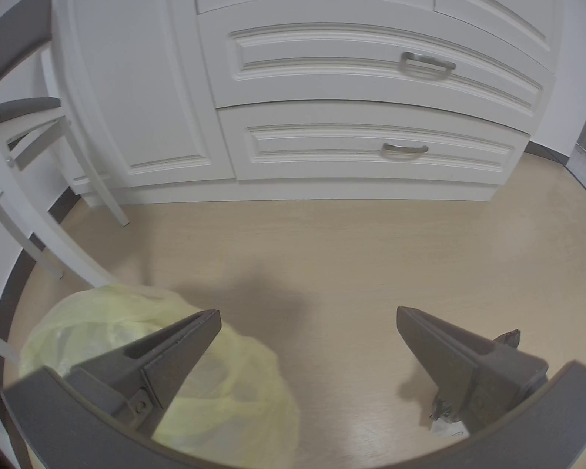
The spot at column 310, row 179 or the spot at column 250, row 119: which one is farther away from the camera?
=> the spot at column 310, row 179
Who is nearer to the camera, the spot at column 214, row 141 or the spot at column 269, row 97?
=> the spot at column 269, row 97
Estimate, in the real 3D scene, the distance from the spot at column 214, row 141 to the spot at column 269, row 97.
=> 6.3 inches
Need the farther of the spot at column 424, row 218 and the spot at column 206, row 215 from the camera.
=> the spot at column 206, row 215
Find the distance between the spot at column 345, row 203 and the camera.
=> 19.4 inches
